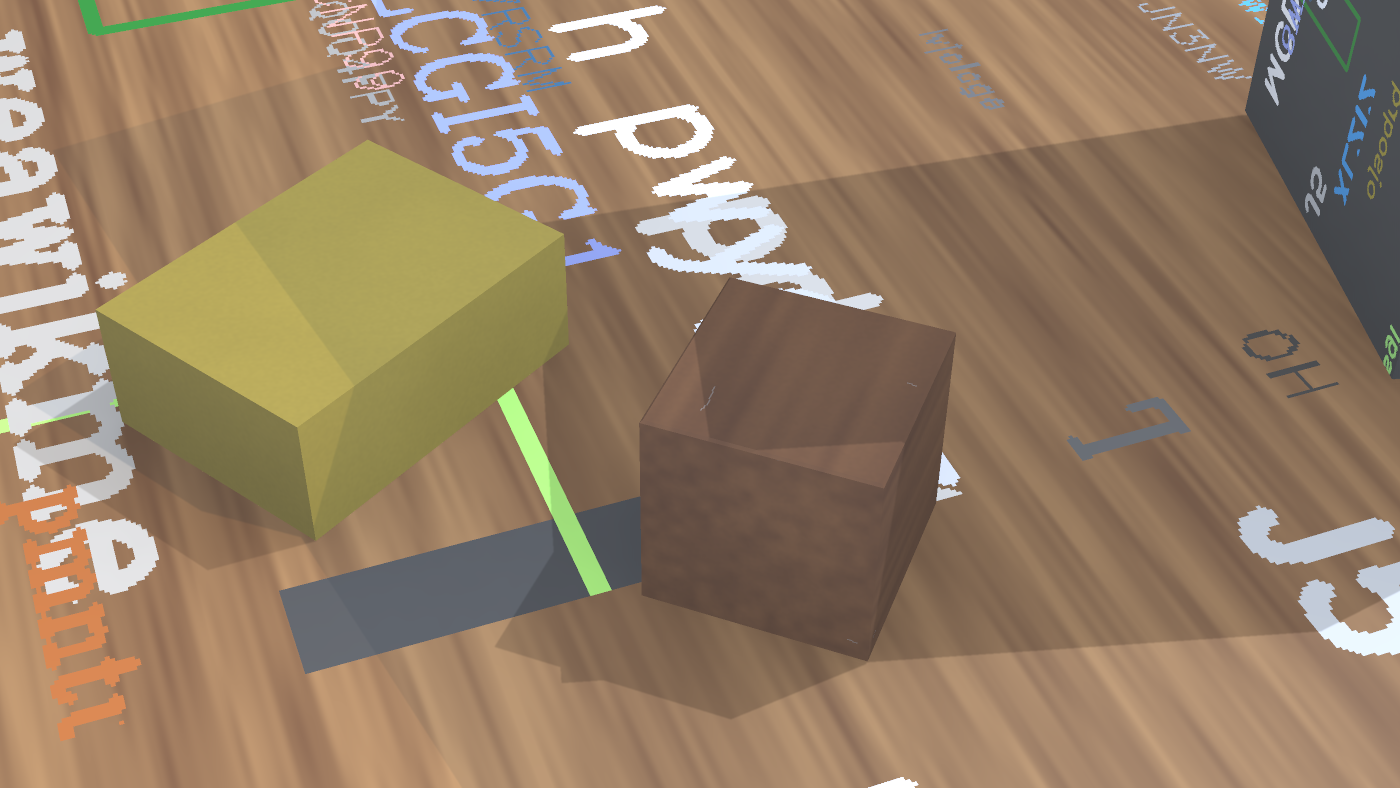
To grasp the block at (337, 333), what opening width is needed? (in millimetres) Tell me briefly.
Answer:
About 57 mm, judging by the image.
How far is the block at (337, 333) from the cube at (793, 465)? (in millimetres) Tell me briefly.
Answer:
approx 70 mm
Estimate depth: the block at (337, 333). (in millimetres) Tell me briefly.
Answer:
269 mm.
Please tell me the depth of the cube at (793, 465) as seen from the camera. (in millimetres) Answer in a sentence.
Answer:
That's 236 mm.
